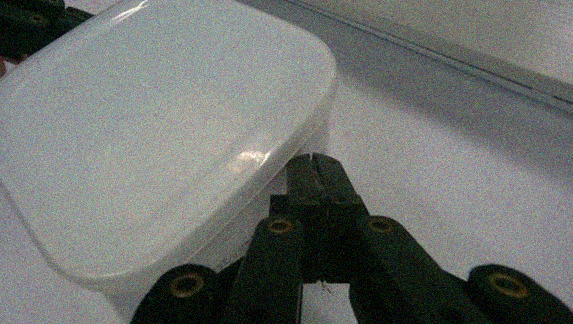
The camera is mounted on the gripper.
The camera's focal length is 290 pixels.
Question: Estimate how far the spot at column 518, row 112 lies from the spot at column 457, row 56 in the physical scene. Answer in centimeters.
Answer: About 4.5 cm.

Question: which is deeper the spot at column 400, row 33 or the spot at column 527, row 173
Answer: The spot at column 400, row 33.

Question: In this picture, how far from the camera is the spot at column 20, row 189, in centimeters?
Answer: About 8.6 cm.

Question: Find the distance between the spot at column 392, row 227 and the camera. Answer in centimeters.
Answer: About 7.0 cm.

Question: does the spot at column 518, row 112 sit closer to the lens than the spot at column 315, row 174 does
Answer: No.

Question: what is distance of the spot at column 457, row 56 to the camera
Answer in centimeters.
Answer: About 16.8 cm.

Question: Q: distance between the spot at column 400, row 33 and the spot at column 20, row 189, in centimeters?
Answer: About 20.0 cm.

